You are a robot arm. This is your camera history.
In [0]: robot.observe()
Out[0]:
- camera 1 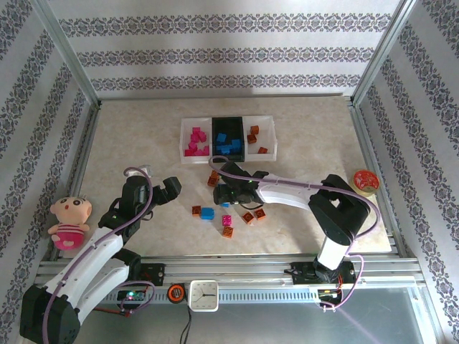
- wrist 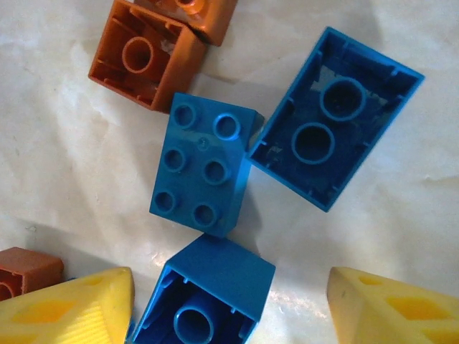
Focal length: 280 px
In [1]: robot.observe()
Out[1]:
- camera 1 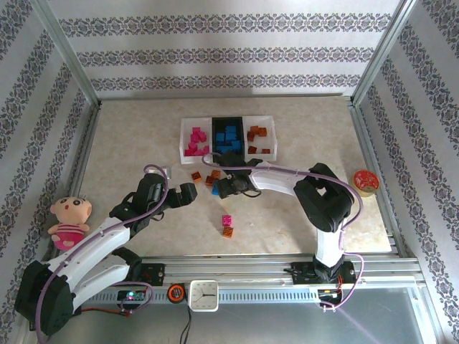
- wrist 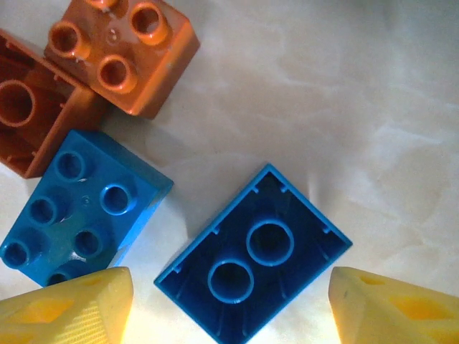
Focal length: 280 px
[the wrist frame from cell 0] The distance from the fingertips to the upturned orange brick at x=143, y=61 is three inches.
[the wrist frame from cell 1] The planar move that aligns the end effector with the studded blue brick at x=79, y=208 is two inches to the left and one inch up.
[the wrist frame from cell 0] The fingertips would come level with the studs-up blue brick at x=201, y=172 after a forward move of one inch.
